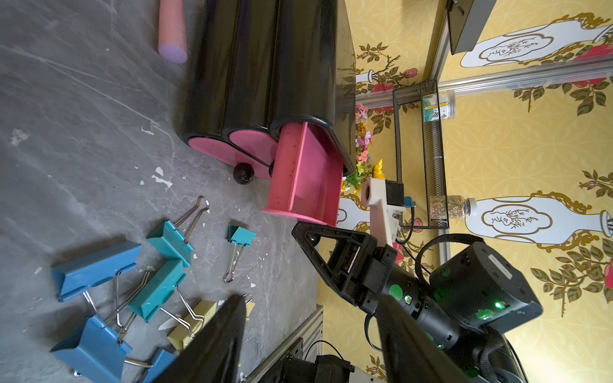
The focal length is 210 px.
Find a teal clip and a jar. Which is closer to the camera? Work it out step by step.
Teal clip: at (156, 293), depth ≈ 20.4 cm
Jar: at (460, 206), depth ≈ 58.2 cm
Depths: 20.4 < 58.2
Answer: teal clip
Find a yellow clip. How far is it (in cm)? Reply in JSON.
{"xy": [205, 309], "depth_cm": 26.6}
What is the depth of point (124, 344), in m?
0.183
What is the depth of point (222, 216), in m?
0.316
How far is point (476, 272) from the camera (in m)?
0.193
